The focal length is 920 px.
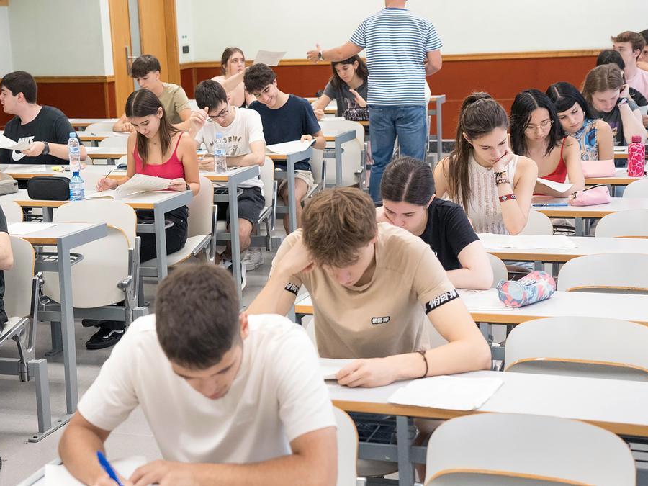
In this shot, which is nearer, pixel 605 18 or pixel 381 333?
pixel 381 333

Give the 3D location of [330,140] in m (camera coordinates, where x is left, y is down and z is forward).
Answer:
(-0.05, -0.77, 6.91)

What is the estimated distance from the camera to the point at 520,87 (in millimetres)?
11154

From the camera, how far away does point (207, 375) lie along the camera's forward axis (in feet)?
5.11

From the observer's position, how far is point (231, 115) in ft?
19.3

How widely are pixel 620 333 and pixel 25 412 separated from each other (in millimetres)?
2580

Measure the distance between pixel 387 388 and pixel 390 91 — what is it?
14.1 ft

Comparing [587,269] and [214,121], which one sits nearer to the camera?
[587,269]

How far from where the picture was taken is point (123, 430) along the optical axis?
365 centimetres

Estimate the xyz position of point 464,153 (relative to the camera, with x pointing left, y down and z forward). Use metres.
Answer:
(-0.60, -0.38, 3.94)

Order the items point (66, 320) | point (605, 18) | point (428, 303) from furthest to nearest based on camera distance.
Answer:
point (605, 18), point (66, 320), point (428, 303)

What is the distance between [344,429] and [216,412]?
0.34 m

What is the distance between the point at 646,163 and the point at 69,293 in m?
3.46

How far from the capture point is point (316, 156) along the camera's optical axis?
260 inches

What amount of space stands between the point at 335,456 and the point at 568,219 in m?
3.78

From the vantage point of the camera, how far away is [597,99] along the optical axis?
18.4 ft

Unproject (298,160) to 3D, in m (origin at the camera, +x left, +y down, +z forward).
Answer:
(0.17, -0.56, 6.24)

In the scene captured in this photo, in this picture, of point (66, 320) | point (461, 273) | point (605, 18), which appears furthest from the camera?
point (605, 18)

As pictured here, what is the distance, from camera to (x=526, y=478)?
1926 millimetres

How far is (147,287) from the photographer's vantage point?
5.89m

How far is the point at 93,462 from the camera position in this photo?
1.74 metres

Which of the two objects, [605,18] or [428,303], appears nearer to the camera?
[428,303]

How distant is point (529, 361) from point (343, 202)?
0.76 m
